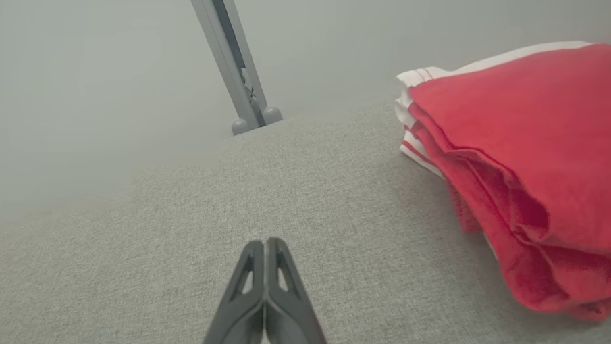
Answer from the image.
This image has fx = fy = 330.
Q1. Distance of the surface at (441, 292) from the lens?
A1. ~17.5 cm.

Q2. how far is it the surface at (534, 165) to the surface at (520, 231)
A2. ~2.8 cm.

Q3. What depth would a depth sensor at the camera report for the surface at (452, 236)?
A3. ~20.0 cm.

Q4. Please tell me the depth of the surface at (517, 228) as seen from the camera.
A4. ~14.9 cm.

Q5. how far away is the surface at (25, 114) from the camera in this shot
A5. ~61.0 cm.

Q6. what depth is the surface at (520, 231) at
A6. ~14.9 cm.

Q7. Could you estimate how far the surface at (521, 209) is from the camera?
A7. ~14.9 cm.

Q8. Give me the depth of the surface at (534, 165).
A8. ~15.2 cm.

